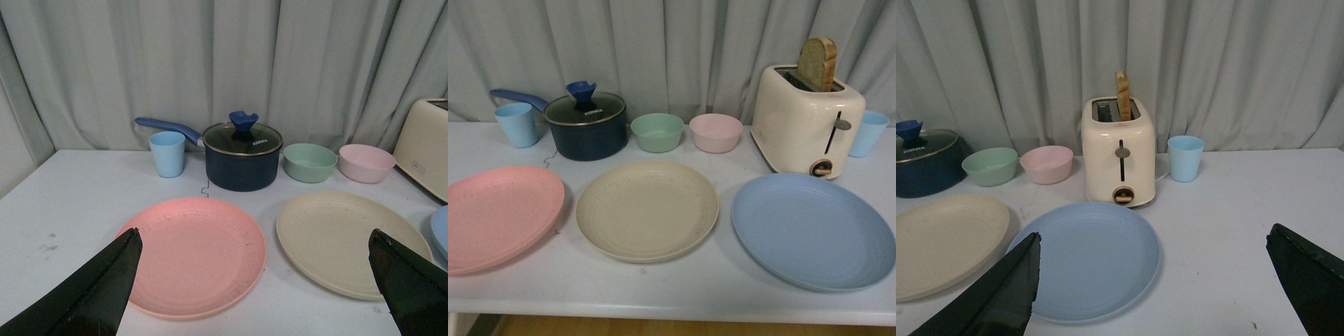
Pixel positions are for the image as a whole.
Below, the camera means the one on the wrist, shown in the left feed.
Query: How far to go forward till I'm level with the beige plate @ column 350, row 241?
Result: Around 25.6 cm
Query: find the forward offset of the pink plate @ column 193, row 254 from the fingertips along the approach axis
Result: Around 22.9 cm
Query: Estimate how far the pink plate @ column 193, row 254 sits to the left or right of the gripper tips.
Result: 5.4 cm left
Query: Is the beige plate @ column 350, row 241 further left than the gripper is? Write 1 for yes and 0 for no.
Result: 0
